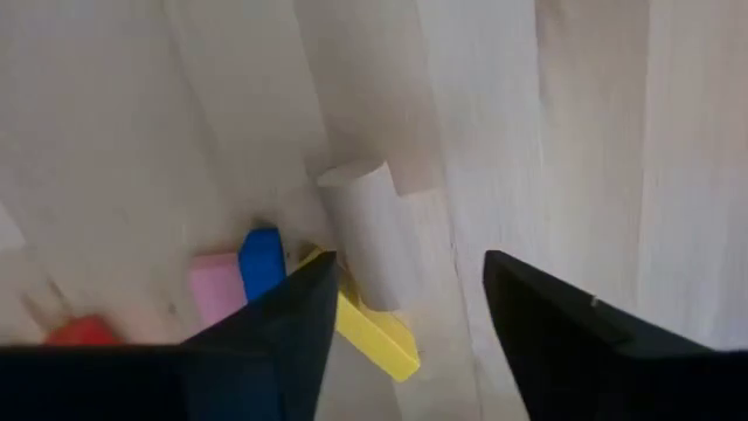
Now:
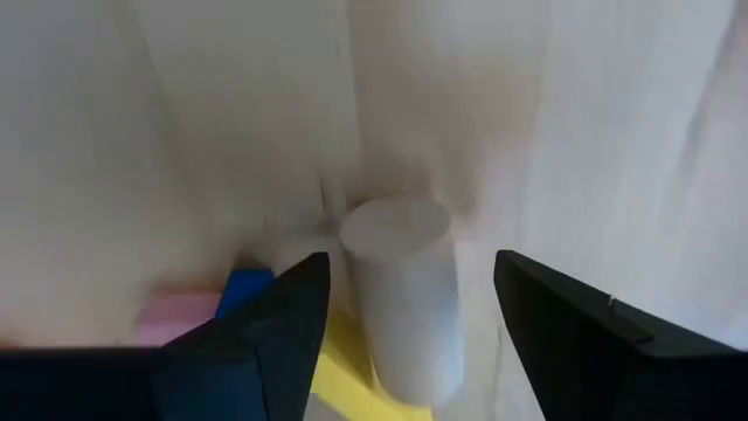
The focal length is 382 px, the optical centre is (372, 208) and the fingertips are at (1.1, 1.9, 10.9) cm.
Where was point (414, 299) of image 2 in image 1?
[374, 224]
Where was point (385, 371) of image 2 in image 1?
[362, 282]
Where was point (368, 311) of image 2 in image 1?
[343, 233]
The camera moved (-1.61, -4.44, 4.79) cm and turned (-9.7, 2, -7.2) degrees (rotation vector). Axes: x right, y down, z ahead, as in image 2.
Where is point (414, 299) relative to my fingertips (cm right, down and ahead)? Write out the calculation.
In image 1: (374, 224)
Lens distortion: small
With the camera's turn undone = (374, 224) rotated by (9.7, -2, 7.2) degrees = (363, 158)
Shift in y = 158 − 299 = -141 px
Pixels from centre = 158 − 208 = -50 px
Depth = (focal length × move down − pixels from centre × move ahead) / shift = (382 × (-4.44) − (-50) × 4.79) / (-141) = (-1696.08 − (-239.5)) / (-141) = -1456.58 / (-141) = 10.3 cm
Right of the camera = (x − centre x) × depth / focal length = (414 − 372) × 10.3 / 382 = 1.1 cm
Down from the camera = (y − centre y) × depth / focal length = (299 − 208) × 10.3 / 382 = 2.5 cm
From the fingertips = (right, down, depth) − fingertips = (1.1, 2.5, 10.3) − (1.1, 1.9, 10.9) = (0.0, 0.6, -0.6) cm
Between the fingers? yes
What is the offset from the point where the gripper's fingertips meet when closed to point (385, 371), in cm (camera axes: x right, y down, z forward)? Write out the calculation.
In image 1: (362, 282)
Lens distortion: small
With the camera's turn undone = (362, 282) rotated by (9.7, -2, 7.2) degrees = (344, 214)
Shift in y = 214 − 371 = -157 px
Pixels from centre = 214 − 208 = 6 px
Depth = (focal length × move down − pixels from centre × move ahead) / shift = (382 × (-4.44) − 6 × 4.79) / (-157) = (-1696.08 − 28.74) / (-157) = -1724.82 / (-157) = 11.0 cm
Right of the camera = (x − centre x) × depth / focal length = (385 − 372) × 11.0 / 382 = 0.4 cm
Down from the camera = (y − centre y) × depth / focal length = (371 − 208) × 11.0 / 382 = 4.7 cm
From the fingertips = (right, down, depth) − fingertips = (0.4, 4.7, 11.0) − (1.1, 1.9, 10.9) = (-0.7, 2.8, 0.1) cm
Between the fingers? no
